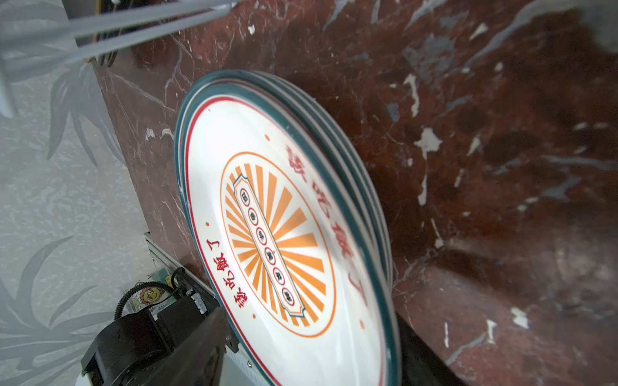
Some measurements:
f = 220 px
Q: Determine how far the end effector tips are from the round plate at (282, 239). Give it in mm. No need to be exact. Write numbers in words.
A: Fifty-nine millimetres.
